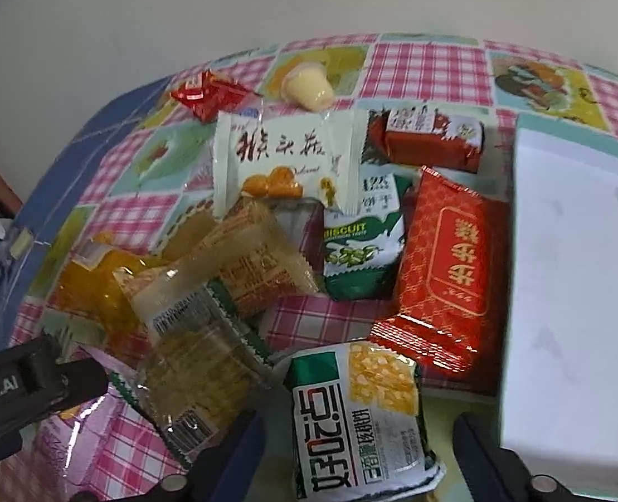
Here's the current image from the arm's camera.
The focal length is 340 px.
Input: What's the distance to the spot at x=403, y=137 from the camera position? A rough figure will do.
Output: I'd say 21 centimetres.
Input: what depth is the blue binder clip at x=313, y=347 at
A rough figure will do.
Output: I don't see any blue binder clip in this image.
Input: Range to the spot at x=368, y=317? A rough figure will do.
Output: 17 centimetres or so.
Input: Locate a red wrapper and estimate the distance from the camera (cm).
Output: x=447, y=271, 15 centimetres
